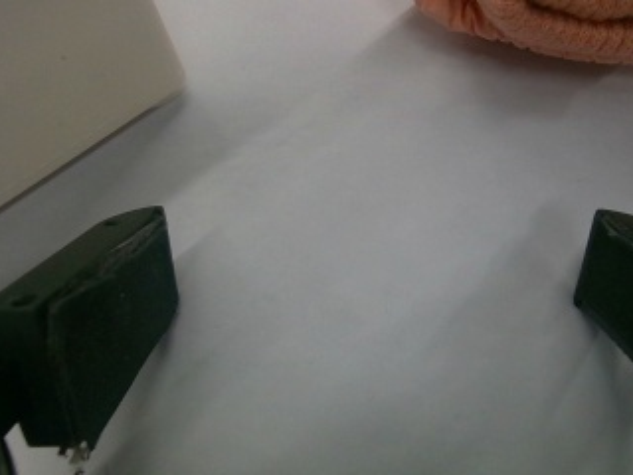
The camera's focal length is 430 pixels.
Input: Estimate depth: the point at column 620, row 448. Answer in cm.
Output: Approx. 7.5 cm
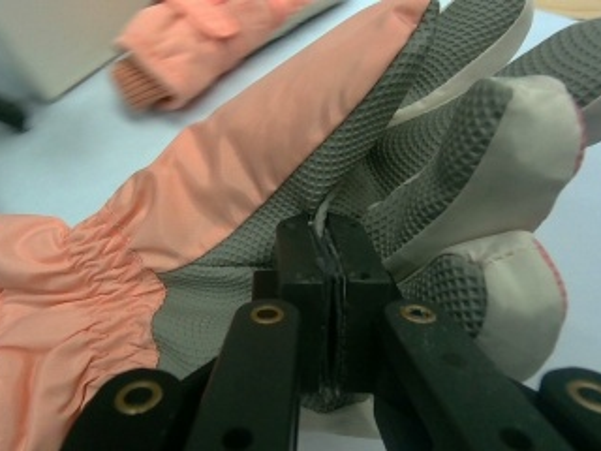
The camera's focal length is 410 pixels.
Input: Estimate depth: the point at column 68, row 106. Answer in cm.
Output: Approx. 31.0 cm
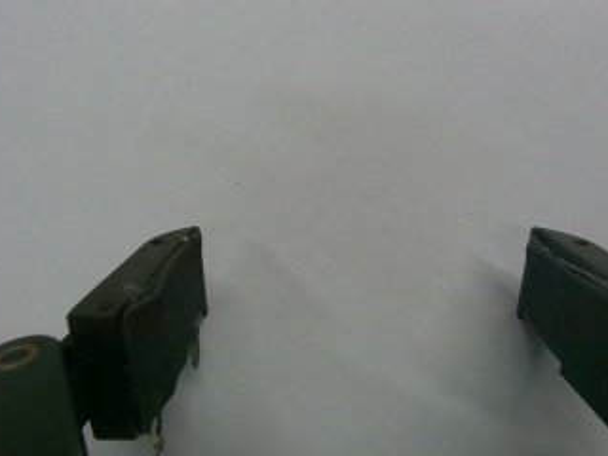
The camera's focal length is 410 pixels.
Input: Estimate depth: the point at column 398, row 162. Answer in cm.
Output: Approx. 14.7 cm
